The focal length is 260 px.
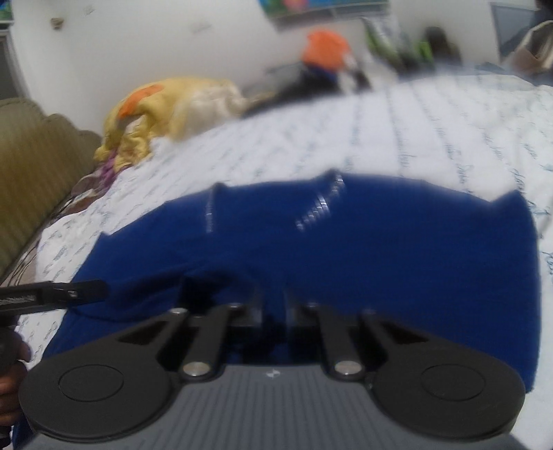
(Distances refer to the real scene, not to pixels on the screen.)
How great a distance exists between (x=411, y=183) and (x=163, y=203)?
35.2cm

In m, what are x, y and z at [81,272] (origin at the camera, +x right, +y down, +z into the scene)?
(-0.293, 0.061, 0.313)

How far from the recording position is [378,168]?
27.0cm

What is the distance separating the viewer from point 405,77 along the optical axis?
0.594 metres

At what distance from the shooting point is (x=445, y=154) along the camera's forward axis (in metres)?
0.248

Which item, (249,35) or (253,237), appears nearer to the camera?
(253,237)

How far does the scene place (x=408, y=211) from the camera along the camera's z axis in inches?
7.70

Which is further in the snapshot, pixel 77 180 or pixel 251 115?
pixel 77 180

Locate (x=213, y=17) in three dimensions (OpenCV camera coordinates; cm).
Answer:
(-48.7, -177.2, 154.7)

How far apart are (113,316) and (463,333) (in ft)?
0.886

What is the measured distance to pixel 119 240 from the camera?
0.346 m

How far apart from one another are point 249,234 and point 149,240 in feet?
0.509

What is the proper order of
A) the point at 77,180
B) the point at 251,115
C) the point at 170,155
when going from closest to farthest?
the point at 170,155 → the point at 251,115 → the point at 77,180

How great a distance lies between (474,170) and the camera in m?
0.208

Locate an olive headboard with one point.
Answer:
[31, 166]

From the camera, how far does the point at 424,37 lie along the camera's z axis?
162.9 centimetres

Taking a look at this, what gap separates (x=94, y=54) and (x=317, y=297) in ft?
8.756

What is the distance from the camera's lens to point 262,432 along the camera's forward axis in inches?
1.46
